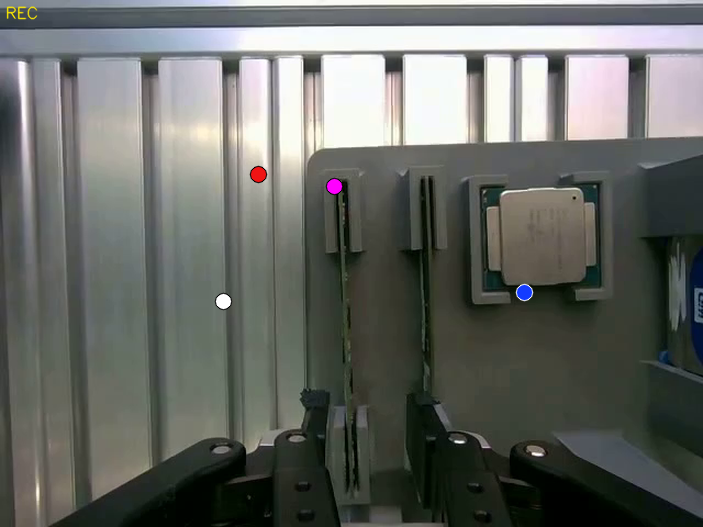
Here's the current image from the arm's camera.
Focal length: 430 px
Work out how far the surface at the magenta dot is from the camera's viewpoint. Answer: Roughly 0.183m from the viewpoint.
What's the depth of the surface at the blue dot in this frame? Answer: Around 0.206m.
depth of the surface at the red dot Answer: Close to 0.213m.
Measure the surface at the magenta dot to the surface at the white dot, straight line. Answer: About 0.082m.
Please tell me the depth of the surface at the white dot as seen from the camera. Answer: I'd say 0.214m.
